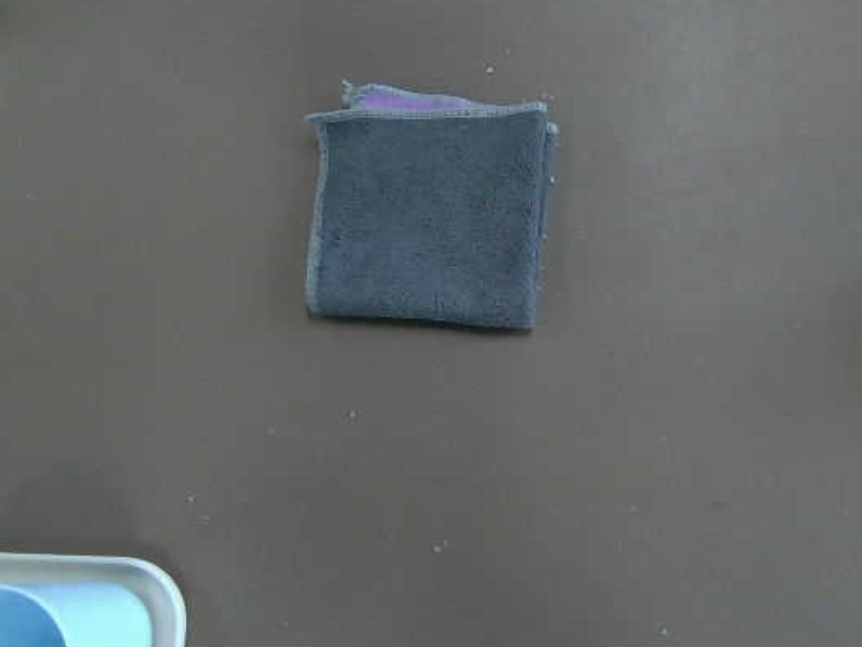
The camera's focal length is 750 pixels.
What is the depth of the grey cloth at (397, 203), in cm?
40.9
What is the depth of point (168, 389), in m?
0.410
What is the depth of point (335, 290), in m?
0.400
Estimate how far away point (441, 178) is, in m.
0.411
